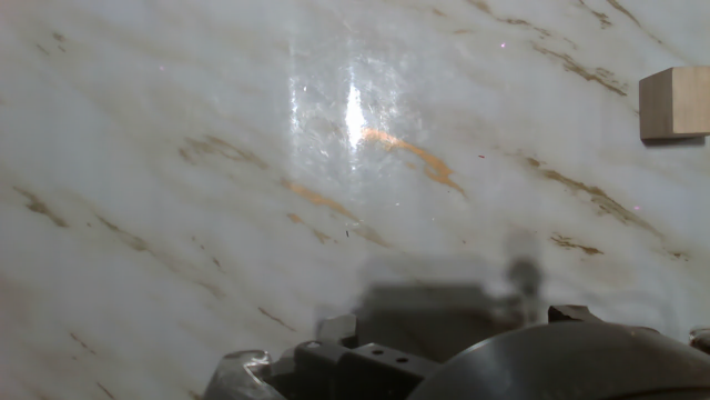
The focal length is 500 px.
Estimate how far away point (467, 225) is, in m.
0.428
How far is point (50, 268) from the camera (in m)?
0.429
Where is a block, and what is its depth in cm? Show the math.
Position in the image: (673, 90)
Endpoints: (674, 68), (674, 137)
Apparent size = 137 - 68 = 69 px
Actual size ~ 5.1 cm
Depth = focal length * actual size / apparent size = 500 * 5.1 / 69 = 37.0 cm
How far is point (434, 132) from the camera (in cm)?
42.6
